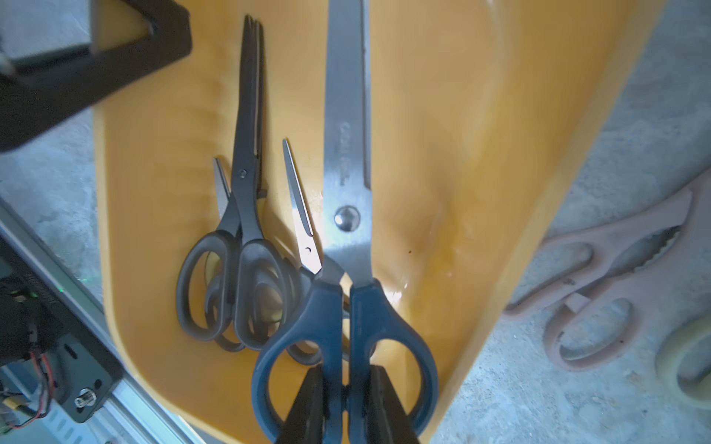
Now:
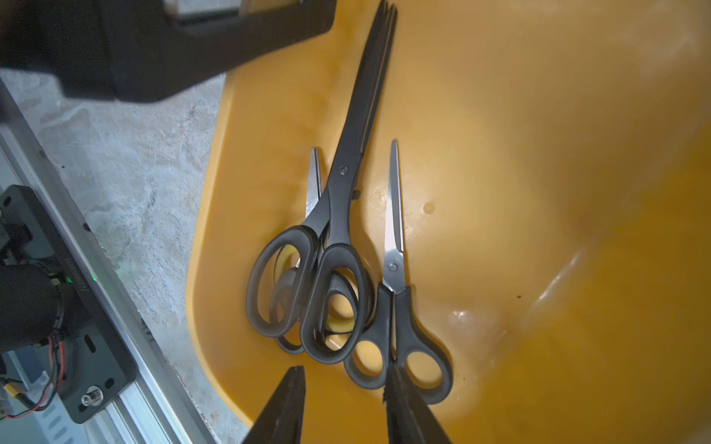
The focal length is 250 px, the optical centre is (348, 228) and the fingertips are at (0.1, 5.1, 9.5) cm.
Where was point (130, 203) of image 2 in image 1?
[74, 208]
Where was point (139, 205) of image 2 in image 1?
[83, 208]
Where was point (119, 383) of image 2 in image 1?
[106, 383]
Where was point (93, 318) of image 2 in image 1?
[68, 327]
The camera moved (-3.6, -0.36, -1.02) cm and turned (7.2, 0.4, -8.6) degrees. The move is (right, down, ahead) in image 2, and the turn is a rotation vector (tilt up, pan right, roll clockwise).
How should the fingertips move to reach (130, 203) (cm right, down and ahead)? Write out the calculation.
Match in image 1: (74, 208)
Lens distortion: small
Without the rotation = (74, 208) rotated by (-7.2, -0.4, 8.6) degrees = (77, 199)
Shift in x = 77 − 130 = -53 px
Pixels from centre = 77 − 348 = -271 px
Depth = (focal length × move right − pixels from centre × move ahead) ÷ shift = (250 × (-3.6) − (-271) × (-1.02)) ÷ (-53) = (-900 − 276.42) ÷ (-53) = -1176.42 ÷ (-53) = 22.2 cm
Right of the camera = (x − centre x) × depth ÷ focal length = (130 − 348) × 22.2 ÷ 250 = -19.4 cm
Down from the camera = (y − centre y) × depth ÷ focal length = (203 − 228) × 22.2 ÷ 250 = -2.2 cm
Offset = (right, down, depth) − fingertips = (-19.4, -2.2, 22.2) − (0.1, 5.1, 9.5) = (-19.5, -7.3, 12.7) cm
Between the fingers? no
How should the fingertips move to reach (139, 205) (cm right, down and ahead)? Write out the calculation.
Match in image 1: (83, 208)
Lens distortion: small
Without the rotation = (83, 208) rotated by (-7.2, -0.4, 8.6) degrees = (86, 200)
Shift in x = 86 − 139 = -53 px
Pixels from centre = 86 − 348 = -262 px
Depth = (focal length × move right − pixels from centre × move ahead) ÷ shift = (250 × (-3.6) − (-262) × (-1.02)) ÷ (-53) = (-900 − 267.24) ÷ (-53) = -1167.24 ÷ (-53) = 22.0 cm
Right of the camera = (x − centre x) × depth ÷ focal length = (139 − 348) × 22.0 ÷ 250 = -18.4 cm
Down from the camera = (y − centre y) × depth ÷ focal length = (205 − 228) × 22.0 ÷ 250 = -2.0 cm
Offset = (right, down, depth) − fingertips = (-18.4, -2.0, 22.0) − (0.1, 5.1, 9.5) = (-18.5, -7.1, 12.5) cm
Between the fingers? no
